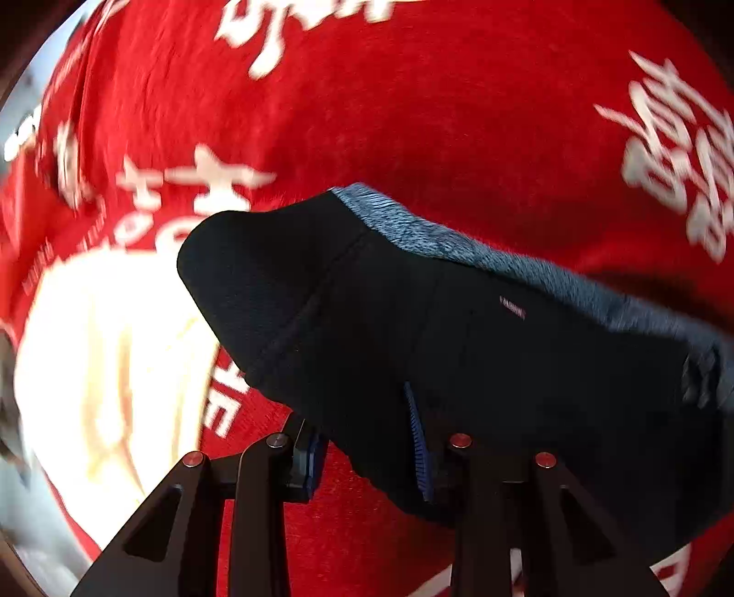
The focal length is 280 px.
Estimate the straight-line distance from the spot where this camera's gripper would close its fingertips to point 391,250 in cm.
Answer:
7.3

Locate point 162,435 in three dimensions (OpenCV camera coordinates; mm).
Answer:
(-132, 80, 132)

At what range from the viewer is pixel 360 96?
0.449 ft

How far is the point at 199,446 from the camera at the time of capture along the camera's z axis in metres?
0.130

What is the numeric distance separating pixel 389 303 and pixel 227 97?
194mm

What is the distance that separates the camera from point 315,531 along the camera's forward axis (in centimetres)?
11.2

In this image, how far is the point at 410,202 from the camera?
193 millimetres

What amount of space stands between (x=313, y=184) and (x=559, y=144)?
0.592 ft

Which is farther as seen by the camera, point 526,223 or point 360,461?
point 526,223

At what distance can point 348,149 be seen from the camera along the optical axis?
0.171 metres

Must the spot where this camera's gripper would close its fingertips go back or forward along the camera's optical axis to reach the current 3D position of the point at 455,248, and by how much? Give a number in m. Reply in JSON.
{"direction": "forward", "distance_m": 0.031}

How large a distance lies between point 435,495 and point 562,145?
0.190 meters

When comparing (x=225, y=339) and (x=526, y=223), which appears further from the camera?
(x=526, y=223)

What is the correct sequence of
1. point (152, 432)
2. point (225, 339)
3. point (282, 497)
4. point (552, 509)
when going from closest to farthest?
point (552, 509)
point (282, 497)
point (225, 339)
point (152, 432)

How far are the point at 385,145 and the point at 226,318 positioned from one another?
0.146 metres

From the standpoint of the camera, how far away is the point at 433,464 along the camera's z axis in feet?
0.231

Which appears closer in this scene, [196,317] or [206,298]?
[206,298]

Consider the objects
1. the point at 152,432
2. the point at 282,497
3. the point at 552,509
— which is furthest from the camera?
the point at 152,432

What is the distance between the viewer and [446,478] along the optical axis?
0.066m

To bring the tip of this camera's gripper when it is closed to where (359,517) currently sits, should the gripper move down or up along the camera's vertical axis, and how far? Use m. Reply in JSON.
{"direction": "down", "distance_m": 0.070}

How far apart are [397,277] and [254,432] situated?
11.5cm

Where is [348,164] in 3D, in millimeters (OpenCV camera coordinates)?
(-14, -104, 181)

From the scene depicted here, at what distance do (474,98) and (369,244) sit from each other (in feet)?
0.358

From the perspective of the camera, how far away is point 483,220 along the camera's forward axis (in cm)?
18.5

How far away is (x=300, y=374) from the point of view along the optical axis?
88 mm

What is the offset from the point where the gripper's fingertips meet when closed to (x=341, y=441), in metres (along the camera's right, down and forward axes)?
(-0.009, 0.009, -0.044)

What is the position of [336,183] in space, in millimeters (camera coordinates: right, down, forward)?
(-24, -96, 197)
